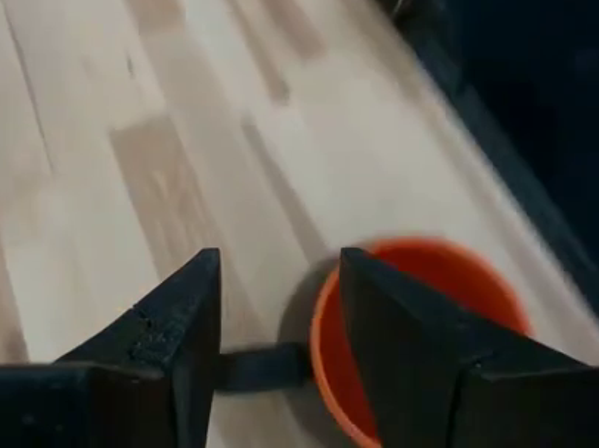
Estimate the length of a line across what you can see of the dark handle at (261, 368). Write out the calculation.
Real size ≈ 2.5 cm
Opposite edges: (259, 347), (265, 391)
Size in pixels = √((265 - 259)² + (391 - 347)²) = 44 px
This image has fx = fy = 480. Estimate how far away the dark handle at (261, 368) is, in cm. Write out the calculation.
Depth = focal length × real size / size in pixels = 480 × 2.5 / 44 = 27.3 cm
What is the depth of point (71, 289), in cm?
30.7
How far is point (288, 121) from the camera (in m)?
0.362
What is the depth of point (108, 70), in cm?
38.0
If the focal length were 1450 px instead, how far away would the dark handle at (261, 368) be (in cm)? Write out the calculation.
Depth = focal length × real size / size in pixels = 1450 × 2.5 / 44 = 82.4 cm
